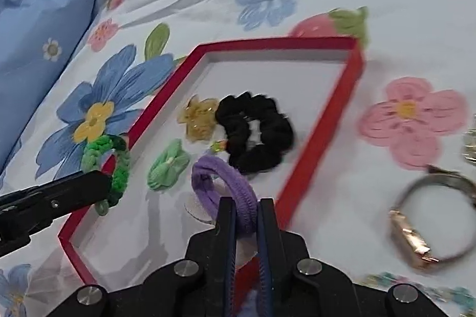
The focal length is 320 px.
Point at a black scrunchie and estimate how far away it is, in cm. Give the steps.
Location: (234, 112)
Endpoints: (227, 139), (288, 120)
Apparent span = √((288 - 227)² + (139 - 120)²) = 64 px
Physical span ≈ 5.1 cm
Distance = focal length × physical span / apparent span = 320 × 5.1 / 64 = 25.5 cm
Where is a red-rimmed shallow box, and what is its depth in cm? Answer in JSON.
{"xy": [310, 75], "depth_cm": 28.7}
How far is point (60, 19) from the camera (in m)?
0.582
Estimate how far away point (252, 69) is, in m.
0.338
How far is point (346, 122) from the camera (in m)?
0.235
